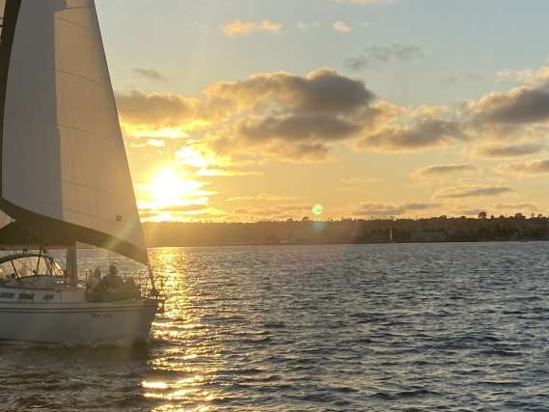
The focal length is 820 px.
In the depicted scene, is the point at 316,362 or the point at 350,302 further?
the point at 350,302

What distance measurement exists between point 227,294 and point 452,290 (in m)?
18.4

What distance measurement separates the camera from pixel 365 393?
22794 mm

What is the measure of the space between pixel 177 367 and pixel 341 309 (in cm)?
2406

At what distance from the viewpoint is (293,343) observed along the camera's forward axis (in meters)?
33.6

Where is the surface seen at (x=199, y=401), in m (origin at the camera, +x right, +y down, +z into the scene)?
(-2.02, 5.23, 21.73)

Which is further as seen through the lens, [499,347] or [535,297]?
[535,297]

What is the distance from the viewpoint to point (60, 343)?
29.5 m

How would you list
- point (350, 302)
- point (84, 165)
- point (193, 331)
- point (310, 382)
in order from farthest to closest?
point (350, 302) → point (193, 331) → point (84, 165) → point (310, 382)

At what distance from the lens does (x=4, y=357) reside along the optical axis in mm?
28510

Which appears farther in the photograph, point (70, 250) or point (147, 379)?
point (70, 250)

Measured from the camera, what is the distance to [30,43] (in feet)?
97.8

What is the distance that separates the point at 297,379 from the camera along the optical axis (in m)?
24.9

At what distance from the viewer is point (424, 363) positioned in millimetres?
28410

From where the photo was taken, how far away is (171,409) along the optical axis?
20.8 m

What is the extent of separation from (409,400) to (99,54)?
678 inches

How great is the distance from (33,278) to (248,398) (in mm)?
13827

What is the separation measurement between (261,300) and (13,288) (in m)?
30.7

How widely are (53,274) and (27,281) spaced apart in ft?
6.68

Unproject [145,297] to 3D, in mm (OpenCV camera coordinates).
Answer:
(-4778, 3379, 29851)

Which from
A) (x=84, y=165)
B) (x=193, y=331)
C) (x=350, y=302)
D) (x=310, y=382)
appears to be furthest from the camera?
(x=350, y=302)

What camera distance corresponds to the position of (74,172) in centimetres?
2980

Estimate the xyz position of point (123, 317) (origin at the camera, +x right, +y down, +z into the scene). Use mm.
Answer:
(-5388, 3974, 28710)
